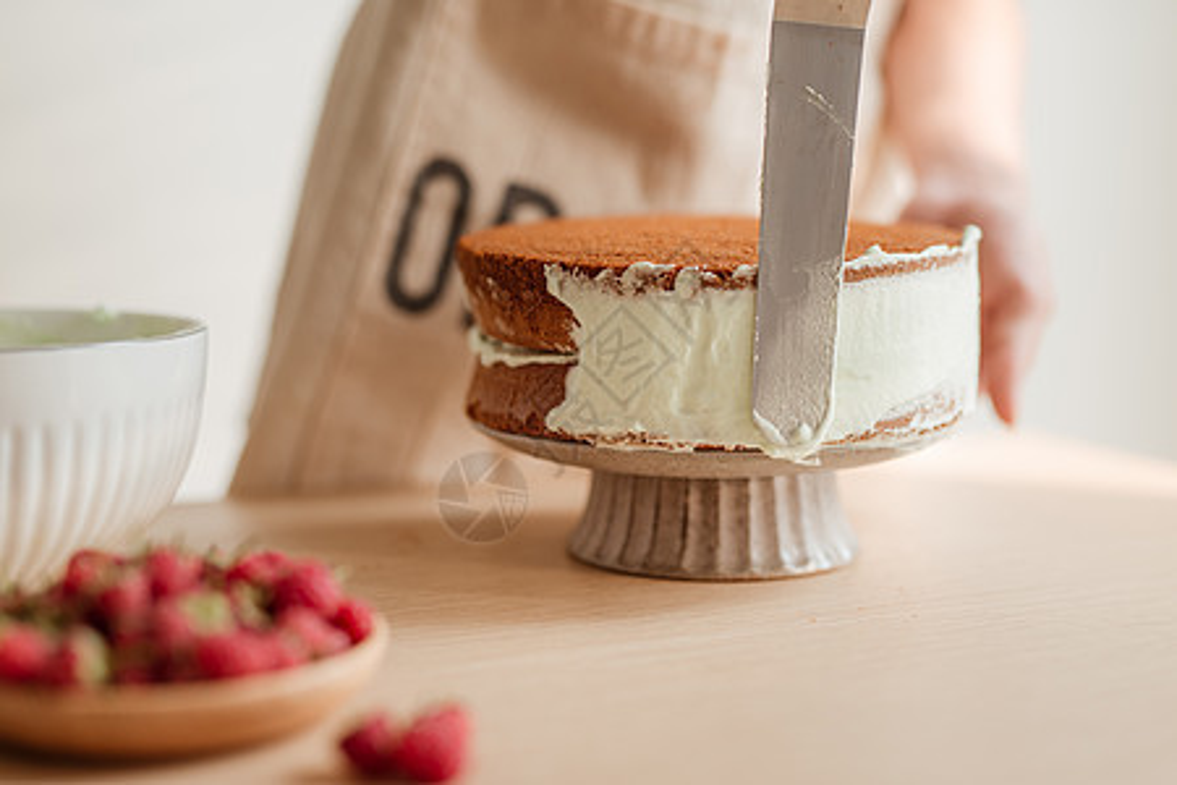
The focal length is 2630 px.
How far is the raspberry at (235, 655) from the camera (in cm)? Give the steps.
Edge pixels: (195, 659), (270, 650)
Actual span: about 2.1 cm
Span in pixels = sqrt((270 - 195)^2 + (659 - 650)^2) = 76 px
Distance from the camera = focal length * actual span / span in pixels = 2630 * 2.1 / 76 = 72.7 cm
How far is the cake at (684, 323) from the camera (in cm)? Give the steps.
Edge pixels: (476, 326), (980, 349)
Actual span: about 17.1 cm
Span in pixels = sqrt((980 - 476)^2 + (349 - 326)^2) = 505 px
Distance from the camera = focal length * actual span / span in pixels = 2630 * 17.1 / 505 = 89.1 cm
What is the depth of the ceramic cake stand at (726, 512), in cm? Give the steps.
Edge pixels: (478, 430), (924, 444)
Actual span: about 16.0 cm
Span in pixels = sqrt((924 - 478)^2 + (444 - 430)^2) = 446 px
Distance from the camera = focal length * actual span / span in pixels = 2630 * 16.0 / 446 = 94.3 cm
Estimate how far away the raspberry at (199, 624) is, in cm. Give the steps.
Edge pixels: (154, 638), (234, 612)
Actual span: about 2.3 cm
Span in pixels = sqrt((234 - 154)^2 + (638 - 612)^2) = 84 px
Distance from the camera = focal length * actual span / span in pixels = 2630 * 2.3 / 84 = 72.0 cm
